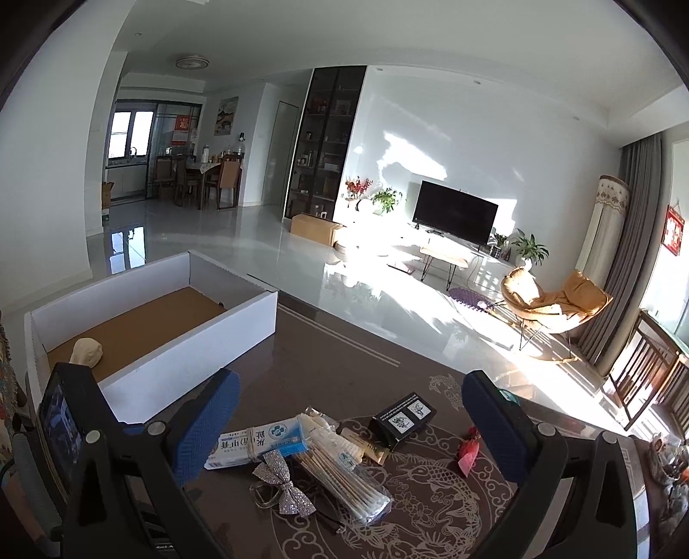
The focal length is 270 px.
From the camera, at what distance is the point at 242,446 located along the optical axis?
267mm

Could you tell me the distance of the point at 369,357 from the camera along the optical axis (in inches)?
21.81

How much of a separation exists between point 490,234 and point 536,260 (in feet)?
1.954

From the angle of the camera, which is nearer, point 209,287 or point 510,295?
point 209,287

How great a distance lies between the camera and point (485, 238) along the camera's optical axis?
2.543 m

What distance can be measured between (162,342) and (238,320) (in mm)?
183

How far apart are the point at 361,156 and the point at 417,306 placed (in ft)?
6.765

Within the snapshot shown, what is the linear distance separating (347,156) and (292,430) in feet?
10.553

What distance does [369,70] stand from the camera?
240.8cm

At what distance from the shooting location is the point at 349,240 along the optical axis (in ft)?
9.754

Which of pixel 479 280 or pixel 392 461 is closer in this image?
pixel 392 461

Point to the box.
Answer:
(141, 326)

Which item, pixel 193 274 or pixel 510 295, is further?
pixel 510 295

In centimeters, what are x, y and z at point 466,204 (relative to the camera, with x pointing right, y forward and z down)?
(125.9, 253.8, -98.3)

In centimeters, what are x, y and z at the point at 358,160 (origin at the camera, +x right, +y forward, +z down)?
(11.3, 299.6, -168.1)

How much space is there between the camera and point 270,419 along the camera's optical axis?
363 millimetres

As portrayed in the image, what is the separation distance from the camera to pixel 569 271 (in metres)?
2.123

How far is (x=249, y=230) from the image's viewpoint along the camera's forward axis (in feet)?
10.178
